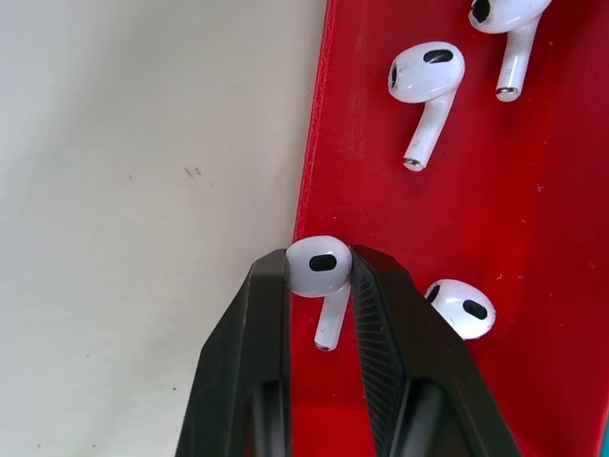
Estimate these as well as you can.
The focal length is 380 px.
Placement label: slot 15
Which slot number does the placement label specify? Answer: Slot 15
how far between point (444, 55) and point (222, 62)
I need it in mm. A rough figure will do. Answer: 58
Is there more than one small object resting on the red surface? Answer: Yes, there is more than one small object resting on the red surface.
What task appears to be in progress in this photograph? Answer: Picking up an earbud
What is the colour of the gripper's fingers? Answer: The gripper's fingers are black.
How far is it from point (271, 183) over to point (116, 97) in mm? A rough figure will do. Answer: 47
Give me the direct distance from the earbud located at (321, 270) to the red tray located at (533, 219). I need it in mm. A rough figure will do. Answer: 70
